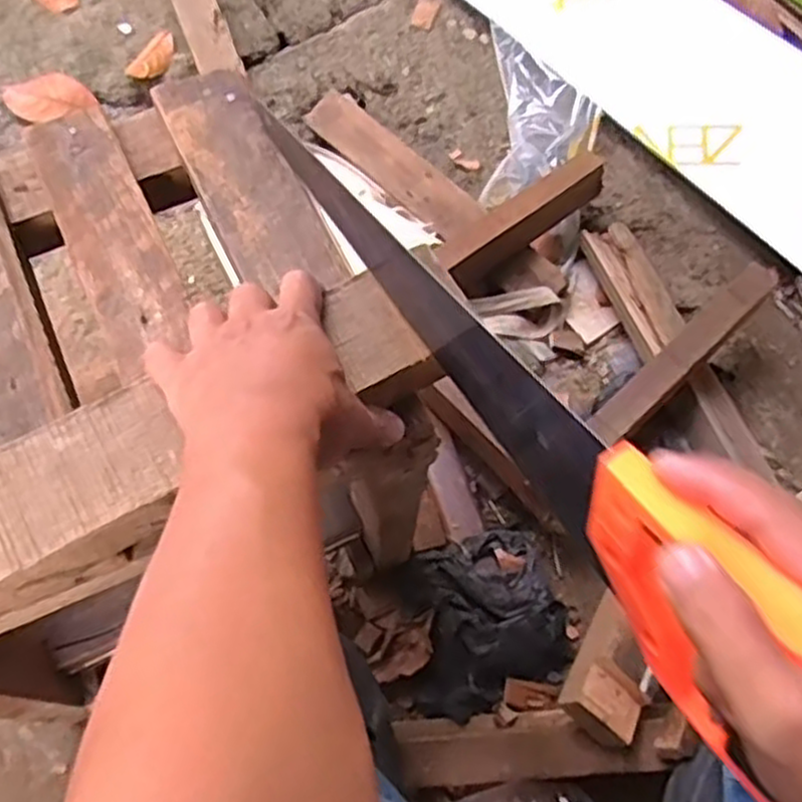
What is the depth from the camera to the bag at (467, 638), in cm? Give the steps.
Edge pixels: (388, 696), (569, 610)
Physical size parallel to the image plane: about 19.6 cm
Size in the image = sqrt((569 - 388)^2 + (696 - 610)^2) = 200 px
Focal length: about 780 px
Distance = focal length * physical size / size in the image = 780 * 19.6 / 200 = 76.4 cm
